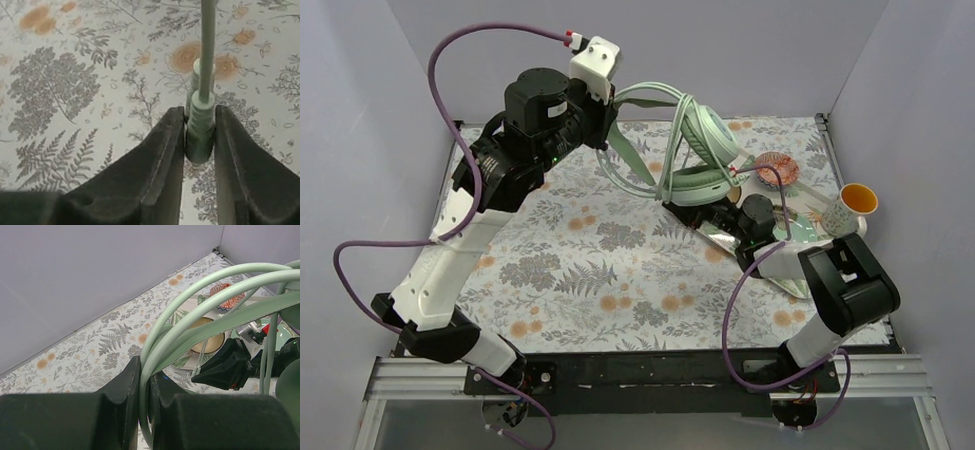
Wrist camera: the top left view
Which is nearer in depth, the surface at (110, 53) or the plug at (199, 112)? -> The plug at (199, 112).
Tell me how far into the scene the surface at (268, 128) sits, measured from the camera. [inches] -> Around 13.4 inches.
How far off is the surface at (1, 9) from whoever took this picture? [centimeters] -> Around 67.8 centimeters.
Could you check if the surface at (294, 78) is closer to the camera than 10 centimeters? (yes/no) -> No.
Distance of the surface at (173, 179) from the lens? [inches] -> Around 4.1 inches.
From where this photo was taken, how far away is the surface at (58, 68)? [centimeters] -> Around 51.4 centimeters.
